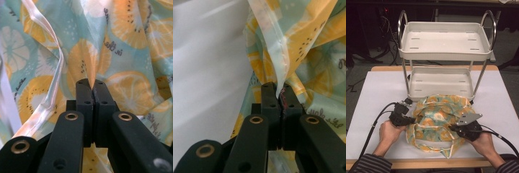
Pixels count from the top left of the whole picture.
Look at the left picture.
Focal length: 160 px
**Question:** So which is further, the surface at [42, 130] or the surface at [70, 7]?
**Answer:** The surface at [70, 7].

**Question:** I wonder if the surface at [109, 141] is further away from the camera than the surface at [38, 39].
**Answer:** Nope.

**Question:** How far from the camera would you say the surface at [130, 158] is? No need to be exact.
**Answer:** About 2 in.

